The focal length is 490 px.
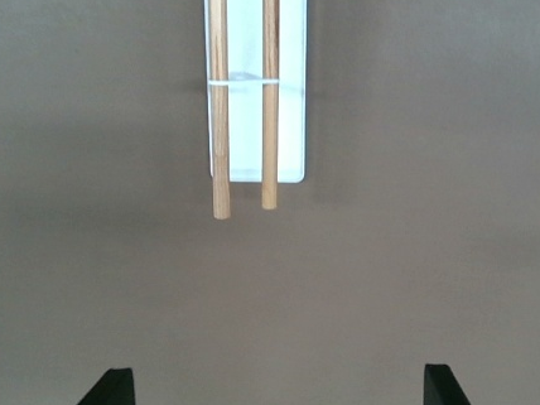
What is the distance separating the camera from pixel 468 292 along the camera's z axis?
584 mm

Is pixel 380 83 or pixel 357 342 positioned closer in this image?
pixel 380 83

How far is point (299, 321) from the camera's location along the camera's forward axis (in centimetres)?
61.0

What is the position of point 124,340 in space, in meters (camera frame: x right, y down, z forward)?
(-0.181, 0.172, 0.633)

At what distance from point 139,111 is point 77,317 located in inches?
10.68

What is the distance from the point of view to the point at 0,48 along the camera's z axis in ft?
1.764

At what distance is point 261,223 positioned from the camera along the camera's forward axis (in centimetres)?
57.6

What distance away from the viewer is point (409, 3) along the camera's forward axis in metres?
0.494

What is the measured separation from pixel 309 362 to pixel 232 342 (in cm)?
10.1

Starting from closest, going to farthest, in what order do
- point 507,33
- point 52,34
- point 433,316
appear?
point 507,33
point 52,34
point 433,316

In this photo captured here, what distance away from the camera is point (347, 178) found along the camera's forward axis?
553mm

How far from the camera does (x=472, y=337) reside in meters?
0.602

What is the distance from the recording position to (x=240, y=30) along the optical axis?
1.678ft

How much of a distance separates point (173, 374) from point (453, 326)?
36.2 cm

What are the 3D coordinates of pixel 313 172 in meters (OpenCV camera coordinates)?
(0.050, -0.035, 0.554)

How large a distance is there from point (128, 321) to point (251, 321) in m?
0.153

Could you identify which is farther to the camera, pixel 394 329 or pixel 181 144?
pixel 394 329

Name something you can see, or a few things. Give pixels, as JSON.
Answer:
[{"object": "rack", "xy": [255, 59]}]
